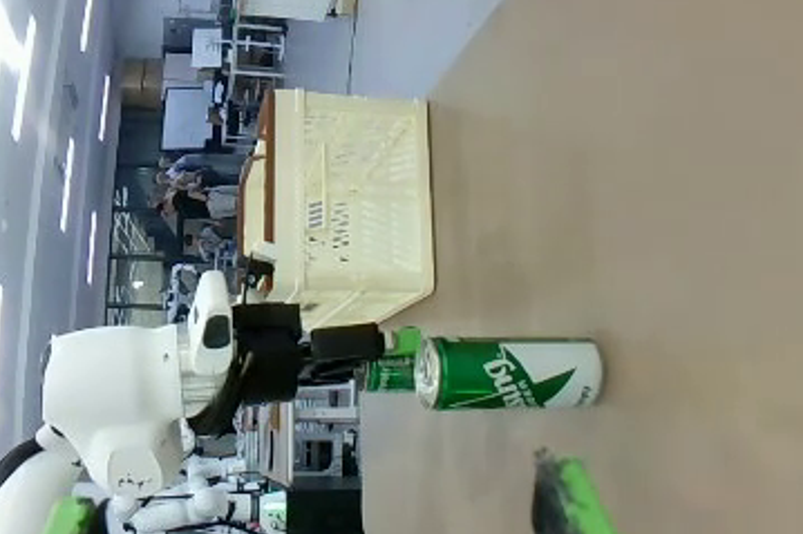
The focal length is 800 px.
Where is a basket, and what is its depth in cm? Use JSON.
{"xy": [343, 202], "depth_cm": 95.2}
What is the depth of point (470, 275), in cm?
85.0
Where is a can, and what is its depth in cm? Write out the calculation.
Position in the image: (504, 374)
Edge pixels: (507, 340), (507, 407)
Span in pixels = 407 - 340 = 67 px
Real span: about 4.9 cm
Distance from the camera = focal length * real span / span in pixels = 800 * 4.9 / 67 = 58.5 cm
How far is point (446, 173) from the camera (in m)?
0.949
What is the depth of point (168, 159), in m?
4.816
